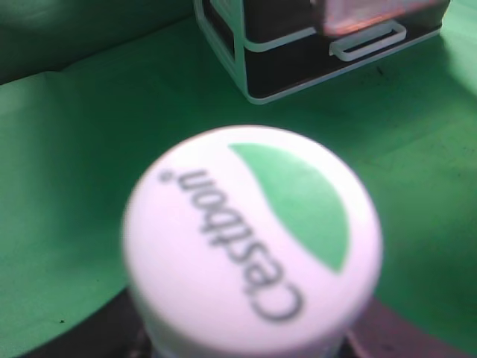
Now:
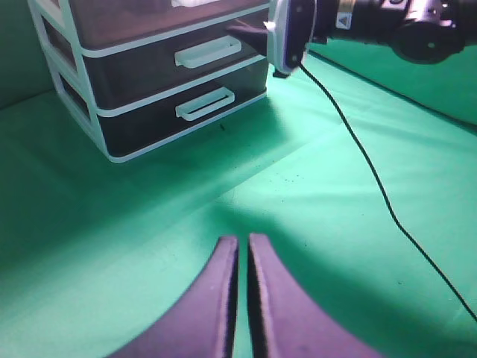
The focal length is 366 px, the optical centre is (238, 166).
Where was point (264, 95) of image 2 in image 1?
[438, 32]
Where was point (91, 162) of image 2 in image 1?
[229, 102]
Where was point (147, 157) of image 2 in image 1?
[288, 101]
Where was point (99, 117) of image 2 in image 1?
[246, 51]
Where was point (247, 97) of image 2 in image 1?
[418, 34]
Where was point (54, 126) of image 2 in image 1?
[192, 57]
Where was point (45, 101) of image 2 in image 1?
[185, 28]
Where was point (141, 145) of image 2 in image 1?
[283, 87]
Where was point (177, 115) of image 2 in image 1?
[330, 53]
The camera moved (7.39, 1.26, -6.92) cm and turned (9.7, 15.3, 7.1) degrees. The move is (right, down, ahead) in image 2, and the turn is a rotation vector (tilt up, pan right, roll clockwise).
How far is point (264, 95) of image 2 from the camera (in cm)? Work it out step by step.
In image 1: (438, 32)
Lens distortion: small
Corrected for the turn = (438, 32) rotated by (-9.7, -15.3, -7.1) degrees = (307, 93)
Shift in x = 307 - 264 = 43 px
Pixels from centre = 307 - 238 = 69 px
Depth = (focal length · move right - pixels from centre · move ahead) / shift = (366 · 7.39 - 69 · (-6.92)) / 43 = (2704.74 - (-477.48)) / 43 = 3182.22 / 43 = 74.0 cm
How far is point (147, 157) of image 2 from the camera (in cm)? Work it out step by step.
In image 1: (288, 101)
Lens distortion: small
Corrected for the turn = (288, 101) rotated by (-9.7, -15.3, -7.1) degrees = (185, 164)
Shift in x = 185 - 147 = 38 px
Pixels from centre = 185 - 238 = -53 px
Depth = (focal length · move right - pixels from centre · move ahead) / shift = (366 · 7.39 - (-53) · (-6.92)) / 38 = (2704.74 - 366.76) / 38 = 2337.98 / 38 = 61.5 cm
